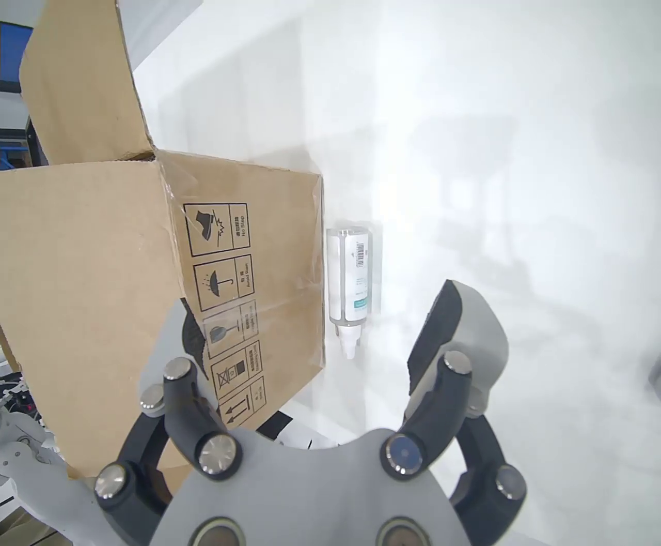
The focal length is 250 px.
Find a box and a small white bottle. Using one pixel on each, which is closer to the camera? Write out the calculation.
Box: at (117, 230), depth: about 13.8 cm
Small white bottle: at (347, 247), depth: about 22.4 cm
Comparison: 13.8 < 22.4
Answer: box
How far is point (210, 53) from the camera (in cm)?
31.8
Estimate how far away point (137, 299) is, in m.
0.15
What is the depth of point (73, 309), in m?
0.15
